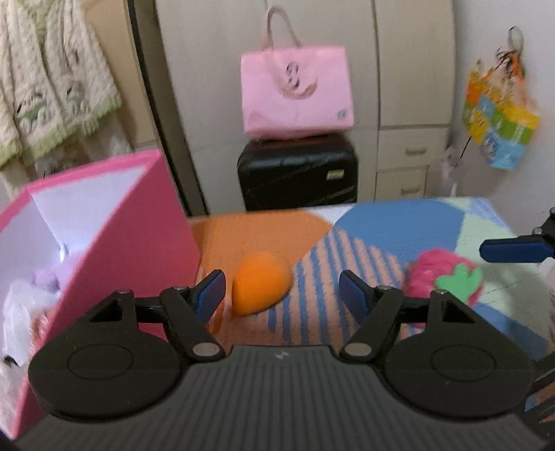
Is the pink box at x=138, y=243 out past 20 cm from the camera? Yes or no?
No.
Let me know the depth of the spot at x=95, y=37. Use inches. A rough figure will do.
23
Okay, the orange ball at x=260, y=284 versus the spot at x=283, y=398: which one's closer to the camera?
spot at x=283, y=398
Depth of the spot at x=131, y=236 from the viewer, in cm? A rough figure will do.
13
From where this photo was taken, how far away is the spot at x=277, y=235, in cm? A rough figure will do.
25
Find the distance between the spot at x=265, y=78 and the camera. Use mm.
676
